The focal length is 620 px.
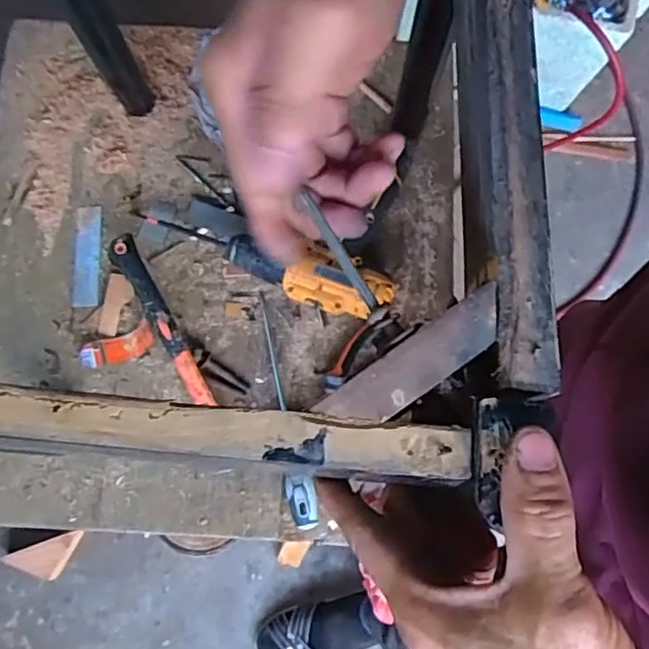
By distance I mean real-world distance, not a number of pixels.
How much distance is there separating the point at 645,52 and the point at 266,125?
141.4 centimetres

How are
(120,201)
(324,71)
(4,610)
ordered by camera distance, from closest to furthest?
(324,71)
(120,201)
(4,610)

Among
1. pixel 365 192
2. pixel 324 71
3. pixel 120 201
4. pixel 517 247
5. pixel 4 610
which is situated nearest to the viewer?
pixel 324 71

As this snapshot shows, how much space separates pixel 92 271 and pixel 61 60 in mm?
283

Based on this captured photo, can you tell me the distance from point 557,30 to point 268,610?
1.12 metres

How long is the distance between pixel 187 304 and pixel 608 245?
94.3 centimetres

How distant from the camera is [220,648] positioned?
1.09 meters

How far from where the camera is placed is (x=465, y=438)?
0.813 ft

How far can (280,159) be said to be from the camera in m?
0.24

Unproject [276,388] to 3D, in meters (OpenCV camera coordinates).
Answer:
(-0.052, 0.069, 0.672)

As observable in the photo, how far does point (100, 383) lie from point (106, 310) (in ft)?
0.27

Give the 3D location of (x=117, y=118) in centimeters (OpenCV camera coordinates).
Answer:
(-25.1, -25.0, 74.8)

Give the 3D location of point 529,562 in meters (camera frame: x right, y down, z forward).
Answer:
(0.074, 0.086, 0.222)

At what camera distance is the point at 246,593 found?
110.6 cm

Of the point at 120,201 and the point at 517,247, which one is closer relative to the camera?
the point at 517,247

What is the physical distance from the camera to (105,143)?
741 mm

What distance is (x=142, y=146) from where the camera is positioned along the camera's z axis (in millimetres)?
741

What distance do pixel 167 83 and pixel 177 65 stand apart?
0.03 m

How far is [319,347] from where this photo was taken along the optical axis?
685 mm

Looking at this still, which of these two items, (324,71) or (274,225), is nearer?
(324,71)

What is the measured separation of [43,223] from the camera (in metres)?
0.72

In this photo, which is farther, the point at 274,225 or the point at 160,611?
the point at 160,611

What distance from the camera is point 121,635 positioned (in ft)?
3.55
